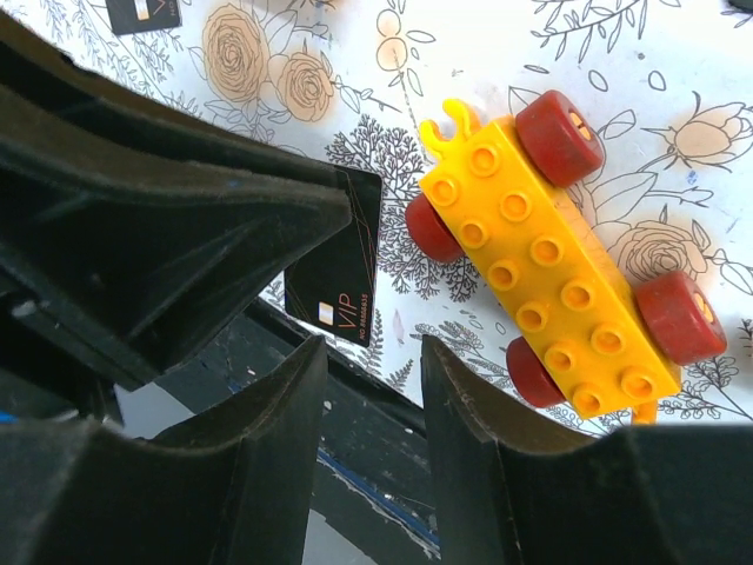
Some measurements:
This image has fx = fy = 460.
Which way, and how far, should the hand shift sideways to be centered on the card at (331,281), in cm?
2.1cm to the left
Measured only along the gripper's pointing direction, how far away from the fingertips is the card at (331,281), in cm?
6.5cm
